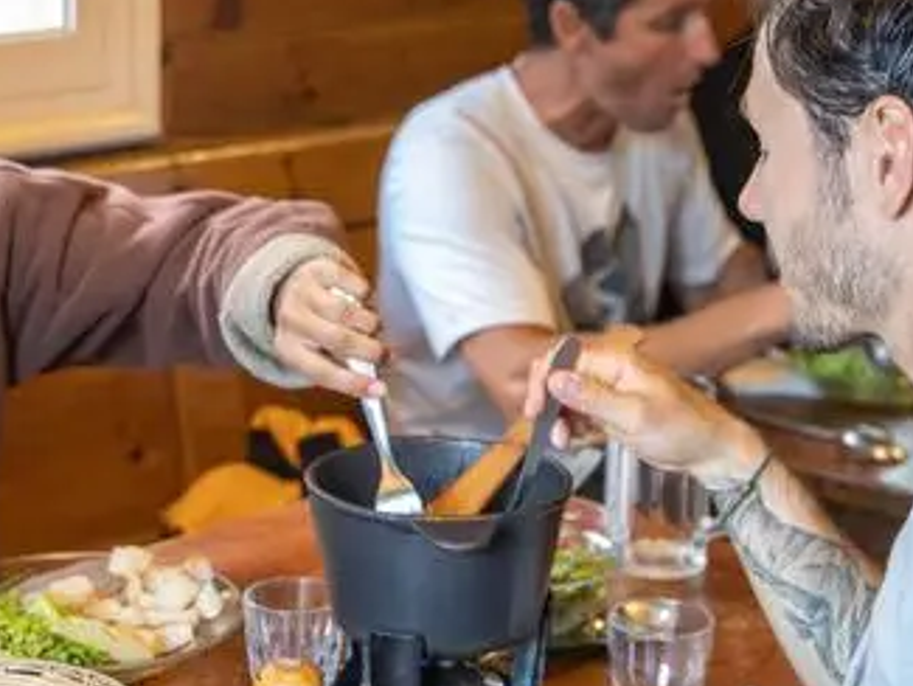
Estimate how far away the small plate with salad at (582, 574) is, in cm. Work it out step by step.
Endpoints: (590, 500), (572, 651)
True size: about 12.7 cm
Size in pixels = sqrt((590 - 572)^2 + (651 - 500)^2) = 152 px
Focal length: about 2340 px
Distance = focal length * true size / size in pixels = 2340 * 12.7 / 152 = 195.5 cm
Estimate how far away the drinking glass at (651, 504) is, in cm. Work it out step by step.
Endpoints: (622, 445), (623, 575)
True size: about 11.7 cm
Size in pixels = sqrt((623 - 622)^2 + (575 - 445)^2) = 130 px
Distance = focal length * true size / size in pixels = 2340 * 11.7 / 130 = 210.6 cm
